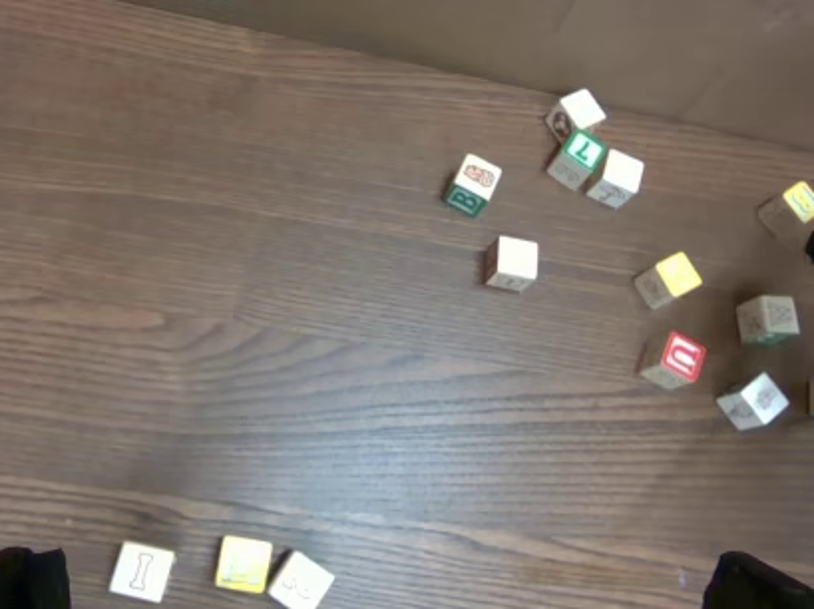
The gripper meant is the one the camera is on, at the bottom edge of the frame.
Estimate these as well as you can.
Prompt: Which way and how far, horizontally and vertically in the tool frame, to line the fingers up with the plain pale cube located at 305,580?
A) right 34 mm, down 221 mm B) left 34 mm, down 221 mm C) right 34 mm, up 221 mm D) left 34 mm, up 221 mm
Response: B)

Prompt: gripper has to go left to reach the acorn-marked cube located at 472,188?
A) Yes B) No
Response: B)

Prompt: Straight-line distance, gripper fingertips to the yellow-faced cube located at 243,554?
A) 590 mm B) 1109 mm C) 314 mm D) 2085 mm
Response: C)

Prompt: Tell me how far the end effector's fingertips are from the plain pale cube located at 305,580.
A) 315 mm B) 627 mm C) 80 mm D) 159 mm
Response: A)

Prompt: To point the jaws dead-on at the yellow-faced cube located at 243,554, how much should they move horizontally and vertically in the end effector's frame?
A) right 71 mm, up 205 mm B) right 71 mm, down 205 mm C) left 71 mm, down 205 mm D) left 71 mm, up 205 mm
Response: C)

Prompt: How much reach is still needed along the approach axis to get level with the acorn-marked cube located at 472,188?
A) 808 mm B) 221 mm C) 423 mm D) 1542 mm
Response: C)

